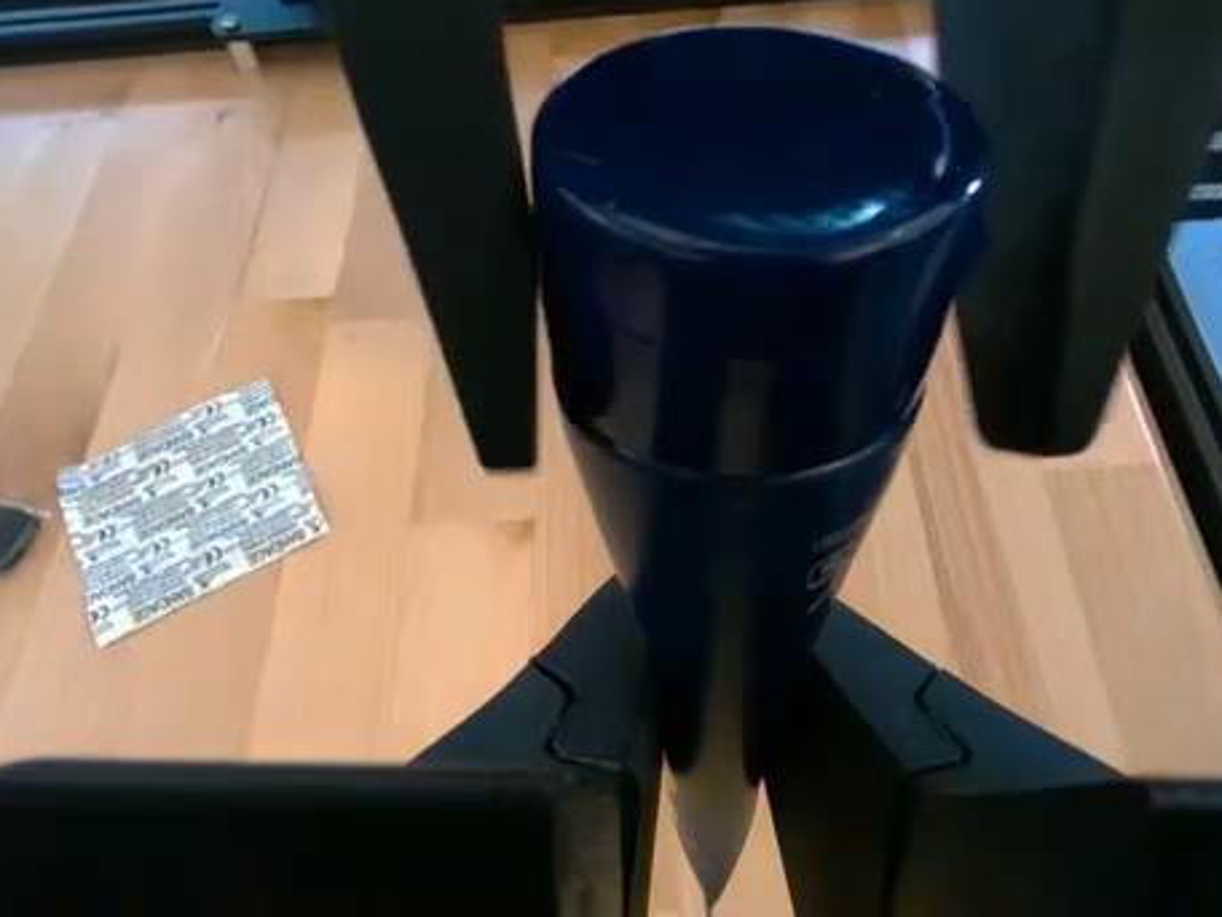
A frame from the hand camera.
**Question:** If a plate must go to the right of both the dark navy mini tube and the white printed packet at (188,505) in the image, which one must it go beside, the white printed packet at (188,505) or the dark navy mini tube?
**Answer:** the dark navy mini tube

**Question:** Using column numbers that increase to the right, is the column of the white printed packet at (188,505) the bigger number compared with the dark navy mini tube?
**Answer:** no

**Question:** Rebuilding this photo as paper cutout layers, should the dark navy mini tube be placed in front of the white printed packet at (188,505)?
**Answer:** yes

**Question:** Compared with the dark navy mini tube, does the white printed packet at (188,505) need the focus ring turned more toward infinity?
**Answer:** yes

